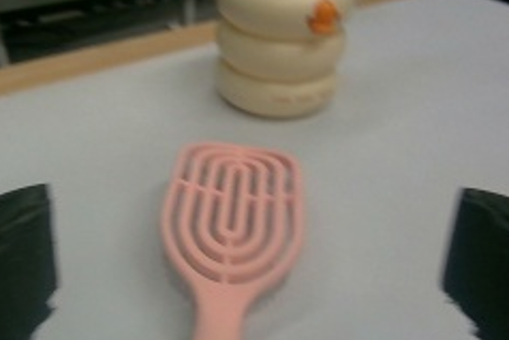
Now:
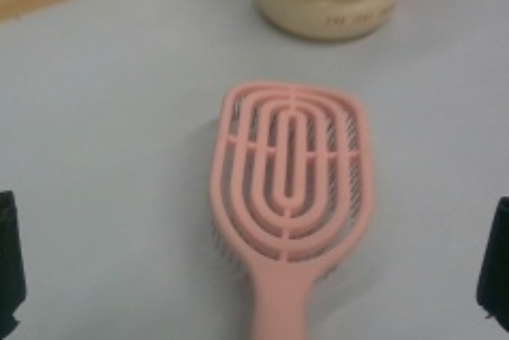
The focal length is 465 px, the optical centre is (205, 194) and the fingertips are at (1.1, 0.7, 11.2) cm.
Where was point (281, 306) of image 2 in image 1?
[219, 321]
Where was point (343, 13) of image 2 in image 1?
[288, 94]
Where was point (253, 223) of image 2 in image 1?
[199, 251]
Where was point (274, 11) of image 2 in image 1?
[231, 93]
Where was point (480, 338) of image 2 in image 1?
out of view
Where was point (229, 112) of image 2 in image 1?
[182, 163]
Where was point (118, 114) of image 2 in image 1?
[88, 171]
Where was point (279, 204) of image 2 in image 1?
[222, 236]
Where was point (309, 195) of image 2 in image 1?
[250, 229]
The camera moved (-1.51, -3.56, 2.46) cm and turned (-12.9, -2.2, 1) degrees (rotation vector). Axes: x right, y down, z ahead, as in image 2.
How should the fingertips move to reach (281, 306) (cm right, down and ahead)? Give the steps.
Match in image 1: (219, 321)
Lens distortion: small
Corrected for the turn = (219, 321) rotated by (12.9, 2.2, -1) degrees = (237, 213)
Shift in y = 213 - 306 = -93 px
Pixels from centre = 213 - 194 = 19 px
Depth = (focal length · move down - pixels from centre · move ahead) / shift = (465 · (-3.56) - 19 · 2.46) / (-93) = (-1655.4 - 46.74) / (-93) = -1702.14 / (-93) = 18.3 cm
Right of the camera = (x - centre x) · depth / focal length = (281 - 205) · 18.3 / 465 = 3.0 cm
Down from the camera = (y - centre y) · depth / focal length = (306 - 194) · 18.3 / 465 = 4.4 cm
Offset = (right, down, depth) - fingertips = (3.0, 4.4, 18.3) - (1.1, 0.7, 11.2) = (1.9, 3.7, 7.1) cm
Between the fingers? no
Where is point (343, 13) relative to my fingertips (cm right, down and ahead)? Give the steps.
Match in image 1: (288, 94)
Lens distortion: small
Corrected for the turn = (288, 94) rotated by (12.9, 2.2, -1) degrees = (311, -26)
Shift in y = -26 - 13 = -39 px
Pixels from centre = -26 - 194 = -220 px
Depth = (focal length · move down - pixels from centre · move ahead) / shift = (465 · (-3.56) - (-220) · 2.46) / (-39) = (-1655.4 - (-541.2)) / (-39) = -1114.2 / (-39) = 28.6 cm
Right of the camera = (x - centre x) · depth / focal length = (343 - 205) · 28.6 / 465 = 8.5 cm
Down from the camera = (y - centre y) · depth / focal length = (13 - 194) · 28.6 / 465 = -11.1 cm
Offset = (right, down, depth) - fingertips = (8.5, -11.1, 28.6) - (1.1, 0.7, 11.2) = (7.4, -11.8, 17.4) cm
Between the fingers? no
